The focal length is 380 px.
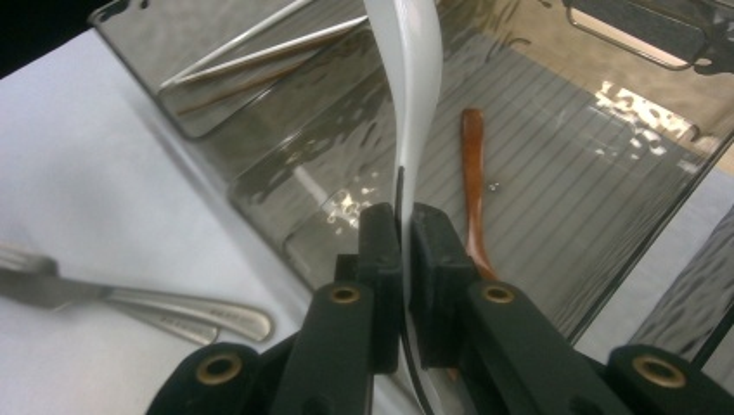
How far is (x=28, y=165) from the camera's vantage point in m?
0.306

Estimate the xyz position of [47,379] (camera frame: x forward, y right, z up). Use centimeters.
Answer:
(22.7, -19.4, -10.4)

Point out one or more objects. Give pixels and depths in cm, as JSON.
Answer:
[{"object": "brown spoon", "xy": [471, 185], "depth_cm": 24.6}, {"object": "white spoon", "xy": [407, 78], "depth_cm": 9.3}]

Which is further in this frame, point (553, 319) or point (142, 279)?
point (142, 279)

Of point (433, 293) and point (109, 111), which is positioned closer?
point (433, 293)

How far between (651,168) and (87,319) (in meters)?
0.378

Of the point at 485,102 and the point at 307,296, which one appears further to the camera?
the point at 485,102

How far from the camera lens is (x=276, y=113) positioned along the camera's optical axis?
0.730 feet

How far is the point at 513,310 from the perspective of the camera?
6.6cm

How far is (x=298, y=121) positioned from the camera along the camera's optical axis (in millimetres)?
241

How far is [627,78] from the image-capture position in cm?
26.1

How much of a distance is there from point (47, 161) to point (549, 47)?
0.411m

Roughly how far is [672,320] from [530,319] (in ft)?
0.531

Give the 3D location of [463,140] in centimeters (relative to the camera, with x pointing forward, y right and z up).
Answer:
(26.5, 6.9, 4.8)

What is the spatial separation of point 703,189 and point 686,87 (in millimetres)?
67

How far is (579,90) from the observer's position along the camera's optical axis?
0.274m

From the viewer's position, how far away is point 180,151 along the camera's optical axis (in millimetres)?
294

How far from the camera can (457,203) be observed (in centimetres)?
24.6
